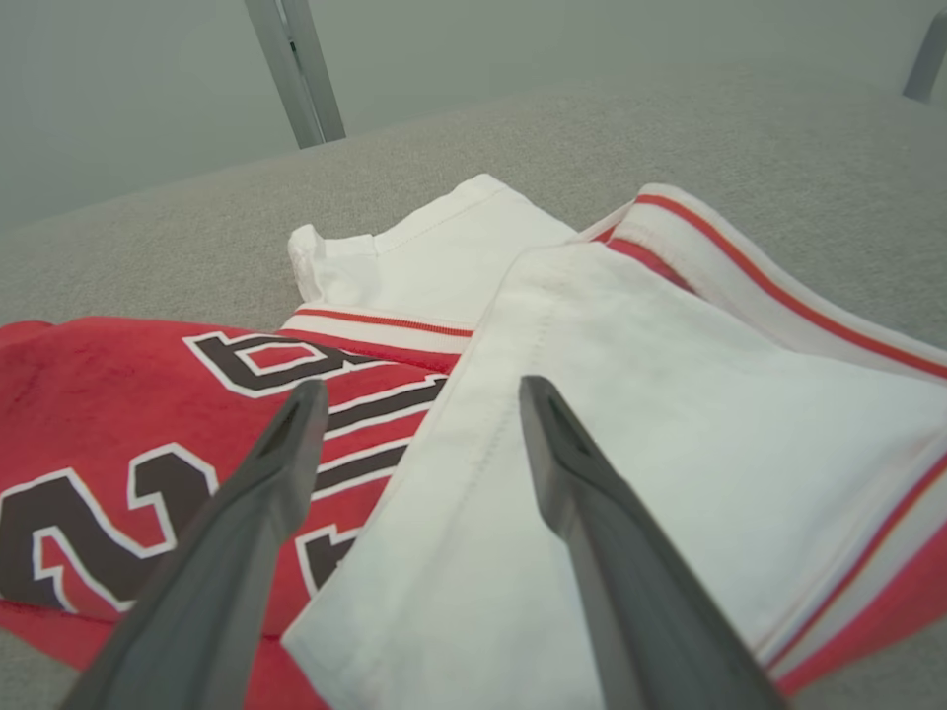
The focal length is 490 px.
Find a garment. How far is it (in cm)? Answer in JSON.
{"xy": [4, 479], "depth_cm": 15.4}
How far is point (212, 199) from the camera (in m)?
0.344
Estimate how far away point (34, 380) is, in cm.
15.5
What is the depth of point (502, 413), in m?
0.131
